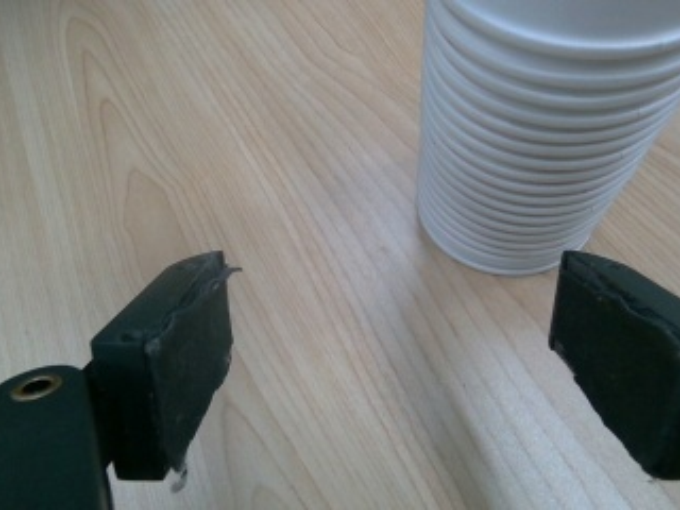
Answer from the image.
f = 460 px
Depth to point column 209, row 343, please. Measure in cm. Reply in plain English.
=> Maybe 8.5 cm.
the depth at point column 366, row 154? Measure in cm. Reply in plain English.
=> Roughly 21.6 cm.
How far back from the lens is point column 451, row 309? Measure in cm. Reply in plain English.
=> 17.4 cm, roughly.
